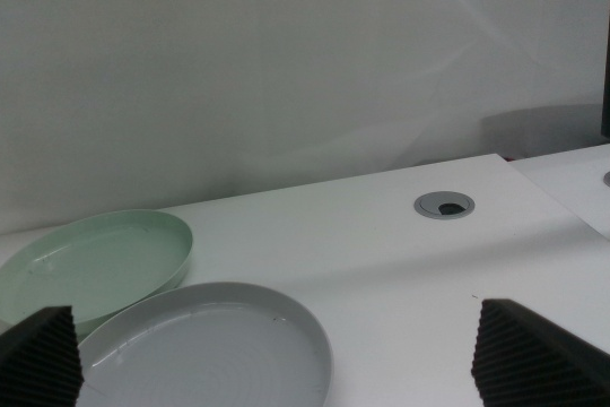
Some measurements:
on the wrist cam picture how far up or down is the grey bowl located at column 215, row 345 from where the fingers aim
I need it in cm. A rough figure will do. down: 16
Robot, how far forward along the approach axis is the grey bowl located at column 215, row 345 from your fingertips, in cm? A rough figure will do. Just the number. 21
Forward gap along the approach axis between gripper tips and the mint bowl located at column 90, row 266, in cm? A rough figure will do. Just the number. 36
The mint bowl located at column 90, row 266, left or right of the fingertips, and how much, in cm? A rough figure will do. left: 18
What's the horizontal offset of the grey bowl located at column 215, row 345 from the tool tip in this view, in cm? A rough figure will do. left: 4
